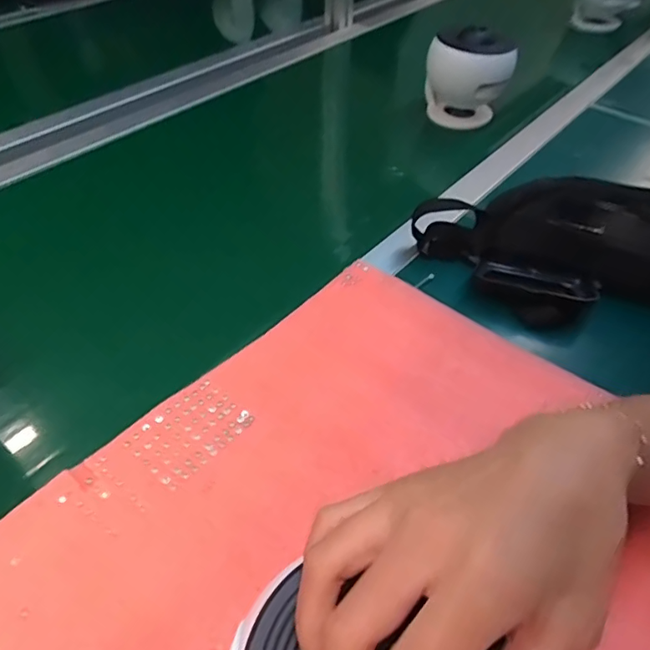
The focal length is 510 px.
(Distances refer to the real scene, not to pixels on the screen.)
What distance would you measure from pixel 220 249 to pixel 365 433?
991 mm

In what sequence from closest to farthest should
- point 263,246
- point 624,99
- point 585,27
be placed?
point 624,99, point 585,27, point 263,246

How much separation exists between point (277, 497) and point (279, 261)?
0.987 metres

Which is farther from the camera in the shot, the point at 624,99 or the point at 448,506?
the point at 624,99

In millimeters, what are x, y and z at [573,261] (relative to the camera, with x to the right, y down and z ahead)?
(237, -61, 486)

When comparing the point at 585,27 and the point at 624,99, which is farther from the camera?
the point at 585,27

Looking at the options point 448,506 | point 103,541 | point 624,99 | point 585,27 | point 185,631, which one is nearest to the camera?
point 448,506

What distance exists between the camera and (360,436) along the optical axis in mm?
379

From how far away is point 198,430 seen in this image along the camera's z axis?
14.95 inches

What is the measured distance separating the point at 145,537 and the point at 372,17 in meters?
1.165

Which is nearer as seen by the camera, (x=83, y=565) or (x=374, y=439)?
(x=83, y=565)

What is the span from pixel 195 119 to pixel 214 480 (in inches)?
36.59

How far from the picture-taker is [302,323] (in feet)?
1.509

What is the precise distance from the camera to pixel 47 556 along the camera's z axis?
316mm

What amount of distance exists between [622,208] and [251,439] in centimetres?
40.7

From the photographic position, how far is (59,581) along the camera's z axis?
1.006 feet

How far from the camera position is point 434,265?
52.6 cm

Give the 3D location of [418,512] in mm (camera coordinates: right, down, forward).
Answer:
(33, 66, 179)

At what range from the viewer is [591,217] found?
48.7cm

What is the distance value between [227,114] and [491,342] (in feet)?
2.782

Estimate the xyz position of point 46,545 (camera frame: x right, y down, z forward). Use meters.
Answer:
(-0.175, 0.139, 0.320)

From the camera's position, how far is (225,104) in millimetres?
1048

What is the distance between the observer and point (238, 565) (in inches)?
12.38
